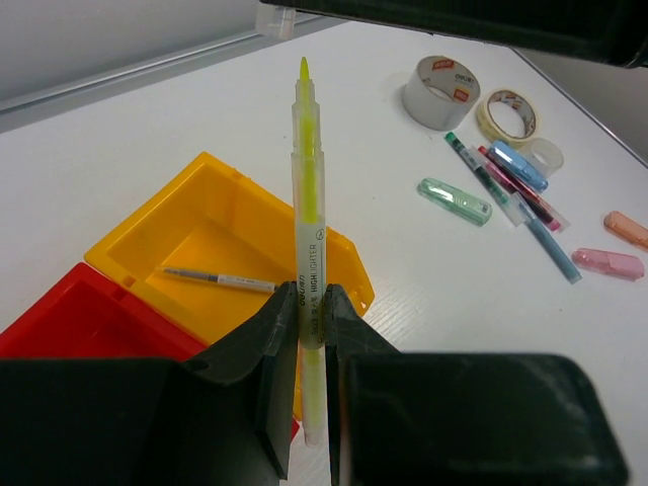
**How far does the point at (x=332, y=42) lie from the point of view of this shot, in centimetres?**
Approx. 52.2 centimetres.

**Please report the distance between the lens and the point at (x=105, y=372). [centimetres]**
Approx. 3.4 centimetres.

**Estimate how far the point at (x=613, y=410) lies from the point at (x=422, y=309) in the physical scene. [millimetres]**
Approx. 207 millimetres.

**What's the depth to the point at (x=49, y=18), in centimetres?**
Approx. 38.0 centimetres.

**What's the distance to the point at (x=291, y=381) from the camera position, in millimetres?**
Approx. 110 millimetres.

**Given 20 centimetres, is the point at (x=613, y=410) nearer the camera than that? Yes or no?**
No.

